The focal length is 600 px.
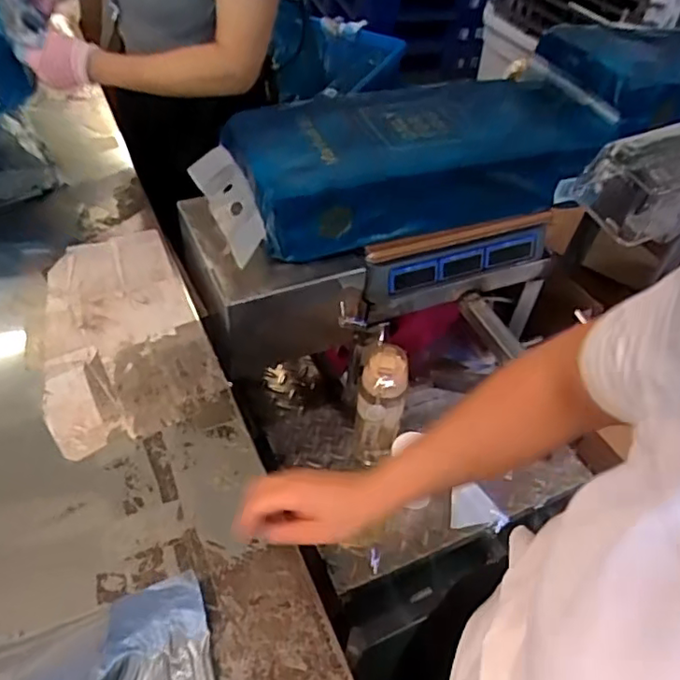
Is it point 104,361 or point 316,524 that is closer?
point 316,524

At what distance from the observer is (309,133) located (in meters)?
0.794

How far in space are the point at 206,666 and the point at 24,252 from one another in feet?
2.563

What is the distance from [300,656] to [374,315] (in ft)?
1.526

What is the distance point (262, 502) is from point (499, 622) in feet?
0.690

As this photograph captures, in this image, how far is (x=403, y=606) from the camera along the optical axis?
3.953 feet

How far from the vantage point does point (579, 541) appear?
27.9 centimetres

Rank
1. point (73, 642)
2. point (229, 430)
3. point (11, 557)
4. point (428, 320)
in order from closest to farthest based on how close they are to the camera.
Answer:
point (73, 642) < point (11, 557) < point (229, 430) < point (428, 320)

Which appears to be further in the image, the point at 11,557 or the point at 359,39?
the point at 359,39

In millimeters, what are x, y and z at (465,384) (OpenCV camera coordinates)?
(211, 74, 1003)

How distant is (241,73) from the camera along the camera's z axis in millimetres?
933

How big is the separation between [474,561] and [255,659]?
789 millimetres

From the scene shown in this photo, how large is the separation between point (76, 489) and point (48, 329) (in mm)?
261

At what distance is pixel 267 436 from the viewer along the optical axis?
40.14 inches

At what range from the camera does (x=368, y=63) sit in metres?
2.304

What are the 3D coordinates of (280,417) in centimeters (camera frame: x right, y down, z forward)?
(-10.4, 13.5, 104.9)

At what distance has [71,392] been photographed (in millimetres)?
715

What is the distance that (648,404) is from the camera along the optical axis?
29.9 centimetres

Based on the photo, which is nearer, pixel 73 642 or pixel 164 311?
pixel 73 642

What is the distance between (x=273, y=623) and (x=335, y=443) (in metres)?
0.478

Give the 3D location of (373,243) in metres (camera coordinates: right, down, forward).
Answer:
(0.045, -0.133, 0.820)

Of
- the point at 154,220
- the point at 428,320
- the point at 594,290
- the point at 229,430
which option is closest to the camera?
the point at 229,430

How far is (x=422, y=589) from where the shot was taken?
1.230 m
